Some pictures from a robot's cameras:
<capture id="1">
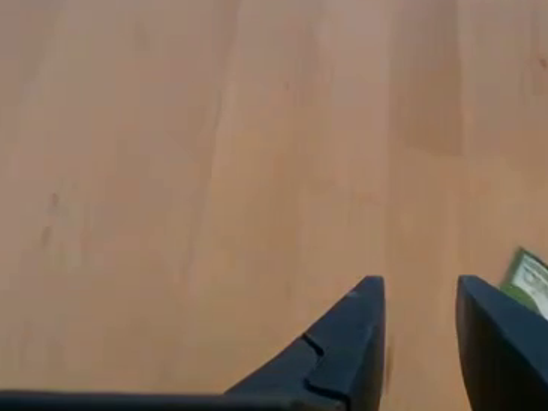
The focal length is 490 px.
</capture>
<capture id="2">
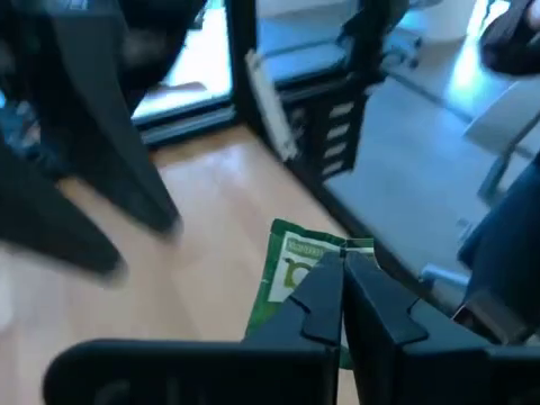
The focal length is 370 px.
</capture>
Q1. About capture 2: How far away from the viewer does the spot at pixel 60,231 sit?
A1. approx. 0.096 m

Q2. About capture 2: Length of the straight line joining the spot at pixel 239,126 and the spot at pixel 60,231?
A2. approx. 0.482 m

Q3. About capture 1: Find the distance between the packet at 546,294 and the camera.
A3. approx. 0.249 m

